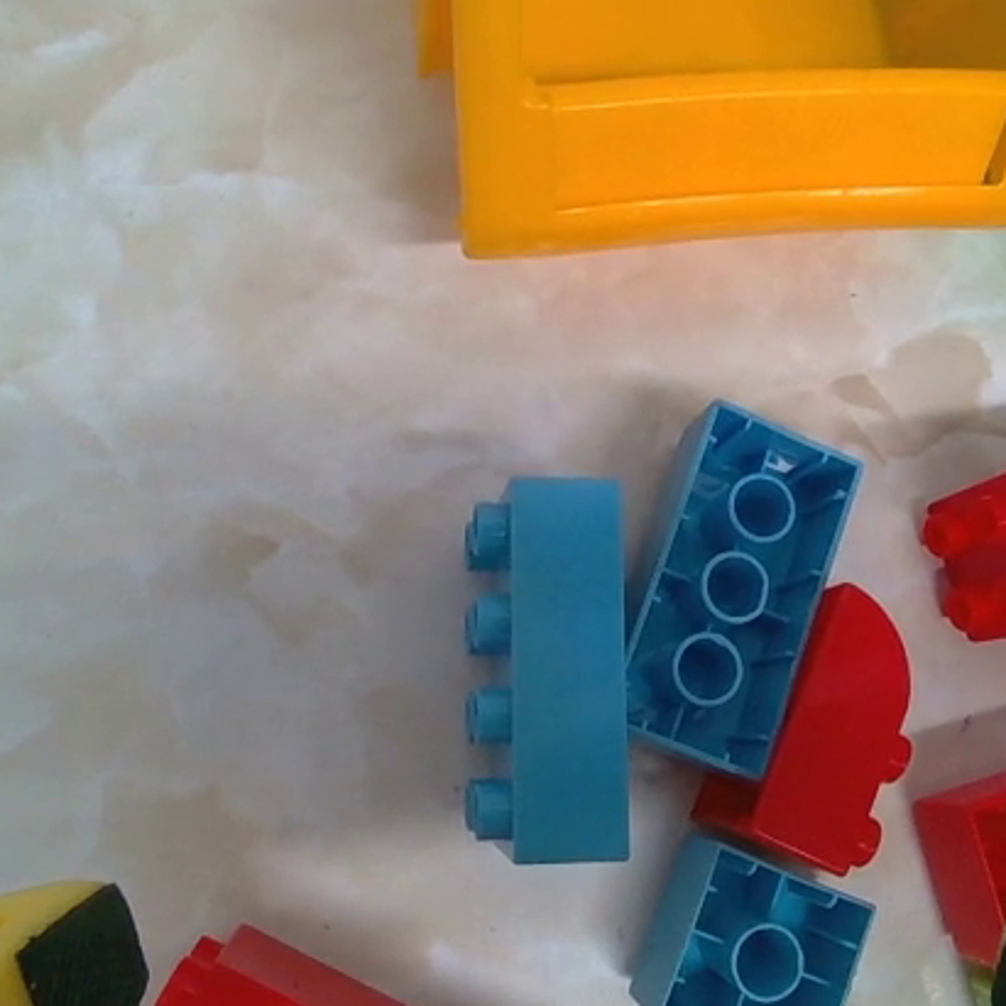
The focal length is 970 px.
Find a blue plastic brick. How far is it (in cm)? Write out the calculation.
Location: (554, 725)
Opposite edges: (547, 478), (547, 862)
Span in the image = 862 − 478 = 384 px
True span ≈ 6.2 cm
Depth = focal length × true span / span in the image = 970 × 6.2 / 384 = 15.7 cm
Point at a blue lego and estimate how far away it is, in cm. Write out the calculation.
Location: (750, 955)
Opposite edges: (653, 918), (844, 993)
Span in the image = √((844 − 653)² + (993 − 918)²) = 205 px
True span ≈ 3.6 cm
Depth = focal length × true span / span in the image = 970 × 3.6 / 205 = 17.0 cm
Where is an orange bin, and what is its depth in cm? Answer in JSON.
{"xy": [625, 113], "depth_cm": 16.3}
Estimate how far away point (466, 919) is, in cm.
17.9
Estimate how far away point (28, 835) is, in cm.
16.8
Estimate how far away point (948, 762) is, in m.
0.202
